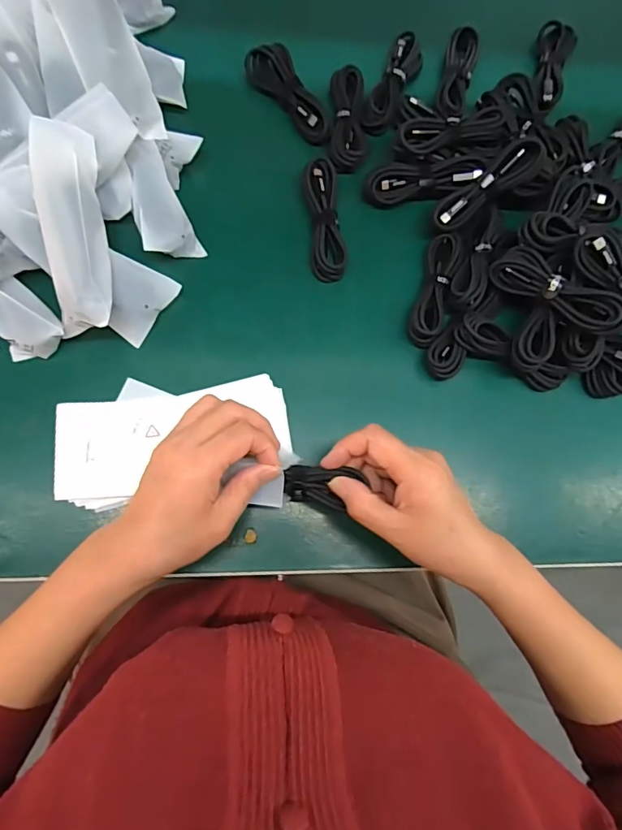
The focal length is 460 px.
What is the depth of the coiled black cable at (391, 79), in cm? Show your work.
Edges: (415, 36), (368, 134)
Real size ≈ 10.8 cm
Size in pixels = √((415 - 368)² + (134 - 36)²) = 109 px
Depth = focal length · real size / size in pixels = 460 · 10.8 / 109 = 45.6 cm
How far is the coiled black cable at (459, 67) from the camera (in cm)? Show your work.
Edges: (466, 25), (447, 120)
Real size ≈ 9.7 cm
Size in pixels = √((466 - 447)² + (120 - 25)²) = 97 px
Depth = focal length · real size / size in pixels = 460 · 9.7 / 97 = 46.0 cm
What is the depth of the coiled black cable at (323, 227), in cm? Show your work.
Edges: (317, 158), (331, 282)
Real size ≈ 11.5 cm
Size in pixels = √((331 - 317)² + (282 - 158)²) = 125 px
Depth = focal length · real size / size in pixels = 460 · 11.5 / 125 = 42.3 cm
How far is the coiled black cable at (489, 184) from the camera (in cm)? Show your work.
Edges: (439, 229), (541, 143)
Real size ≈ 11.8 cm
Size in pixels = √((541 - 439)² + (229 - 143)²) = 133 px
Depth = focal length · real size / size in pixels = 460 · 11.8 / 133 = 40.8 cm
